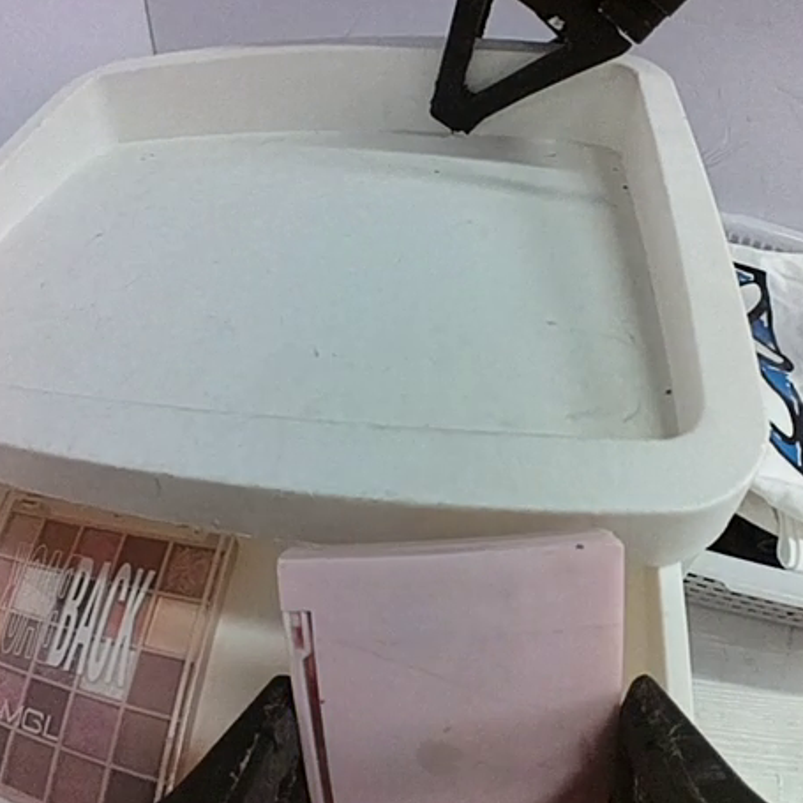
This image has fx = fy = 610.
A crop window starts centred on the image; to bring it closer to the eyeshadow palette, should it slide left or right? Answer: left
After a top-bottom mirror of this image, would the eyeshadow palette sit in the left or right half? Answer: left
